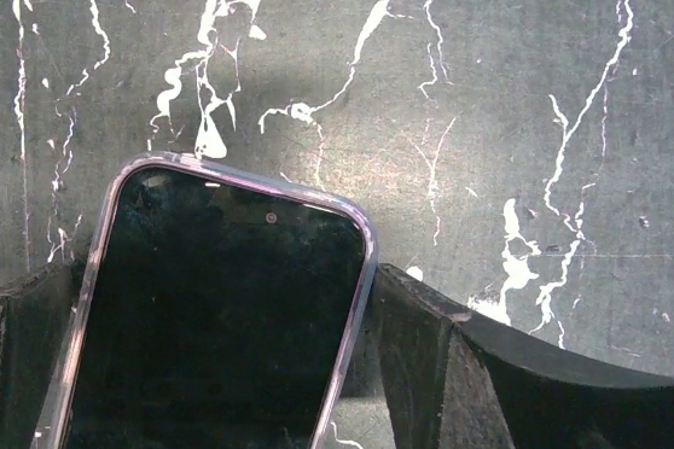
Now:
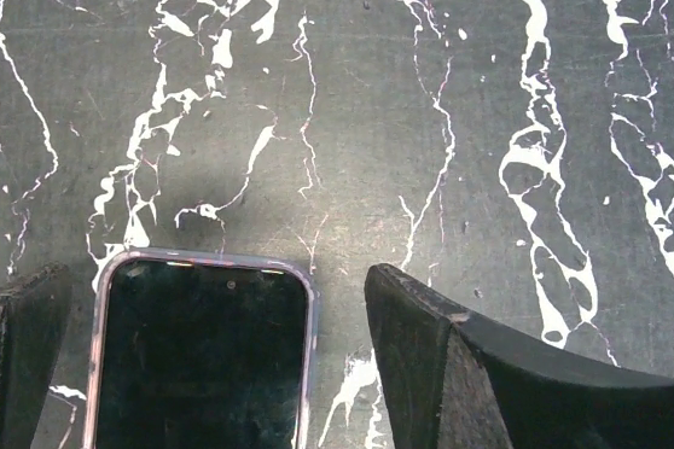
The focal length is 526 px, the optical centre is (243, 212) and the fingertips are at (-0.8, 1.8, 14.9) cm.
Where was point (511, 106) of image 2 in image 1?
out of view
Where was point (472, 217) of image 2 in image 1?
[646, 124]
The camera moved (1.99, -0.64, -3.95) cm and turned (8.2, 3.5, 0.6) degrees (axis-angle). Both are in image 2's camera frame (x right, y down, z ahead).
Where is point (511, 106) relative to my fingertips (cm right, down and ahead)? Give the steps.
Match in image 1: out of view, so can't triangulate
Depth ≈ 20.3 cm
Right of the camera = (x − centre x) × depth ÷ focal length = (511 − 243) × 20.3 ÷ 526 = 10.3 cm
Down from the camera = (y − centre y) × depth ÷ focal length = (106 − 212) × 20.3 ÷ 526 = -4.1 cm
Offset = (right, down, depth) − fingertips = (10.3, -4.1, 20.3) − (-0.8, 1.8, 14.9) = (11.1, -5.9, 5.4) cm
Would the fingertips close on that exact spot? no
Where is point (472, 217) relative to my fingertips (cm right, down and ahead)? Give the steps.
Match in image 1: (646, 124)
Lens distortion: small
With the camera's turn undone = (646, 124) rotated by (-8.2, -3.5, -0.6) degrees = (592, 198)
Shift in x = 592 − 472 = 120 px
Pixels from centre = 592 − 243 = 349 px
Depth = (focal length × move right − pixels from centre × move ahead) ÷ shift = (526 × 1.99 − 349 × (-3.95)) ÷ 120 = (1046.74 − (-1378.55)) ÷ 120 = 2425.29 ÷ 120 = 20.2 cm
Right of the camera = (x − centre x) × depth ÷ focal length = (472 − 243) × 20.2 ÷ 526 = 8.8 cm
Down from the camera = (y − centre y) × depth ÷ focal length = (217 − 212) × 20.2 ÷ 526 = 0.2 cm
Offset = (right, down, depth) − fingertips = (8.8, 0.2, 20.2) − (-0.8, 1.8, 14.9) = (9.6, -1.6, 5.3) cm
Would the fingertips close on that exact spot? no
